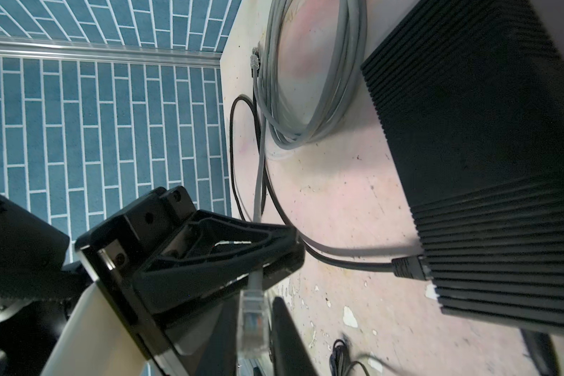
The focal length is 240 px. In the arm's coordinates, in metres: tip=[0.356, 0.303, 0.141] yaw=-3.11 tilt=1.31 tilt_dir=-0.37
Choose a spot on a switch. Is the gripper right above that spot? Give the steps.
Switch: pixel (477, 152)
Spot straight below the gripper: (432, 273)
Gap right in the image ≈ 0.017 m
Gap up in the image ≈ 0.057 m
Image right, in the arm's axes = (cos(yaw), sin(yaw)) = (cos(-3.11), sin(-3.11)) = (-1.000, -0.032)
Image up, in the arm's axes = (-sin(yaw), cos(yaw)) = (0.032, -1.000)
Move = gap right · image right + gap up · image up = 0.017 · (-1.000, -0.032) + 0.057 · (0.032, -1.000) = (-0.015, -0.058) m
New position = tip + move = (0.356, 0.303) + (-0.015, -0.058) = (0.341, 0.245) m
Length of the move = √((-0.015)² + (-0.058)²) = 0.060 m
Lined up (within 0.02 m)? 0.060 ≥ 0.02, so no
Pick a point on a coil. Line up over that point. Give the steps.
Coil: pixel (311, 59)
Spot straight below the gripper: (432, 273)
Gap right in the image ≈ -0.149 m
Gap up in the image ≈ 0.150 m
Image right, in the arm's axes = (cos(yaw), sin(yaw)) = (cos(-3.11), sin(-3.11)) = (-1.000, -0.032)
Image up, in the arm's axes = (-sin(yaw), cos(yaw)) = (0.032, -1.000)
Move = gap right · image right + gap up · image up = -0.149 · (-1.000, -0.032) + 0.150 · (0.032, -1.000) = (0.154, -0.145) m
New position = tip + move = (0.356, 0.303) + (0.154, -0.145) = (0.510, 0.158) m
Length of the move = √(0.154² + (-0.145)²) = 0.212 m
Already lined up (within 0.02 m)? 0.212 ≥ 0.02, so no
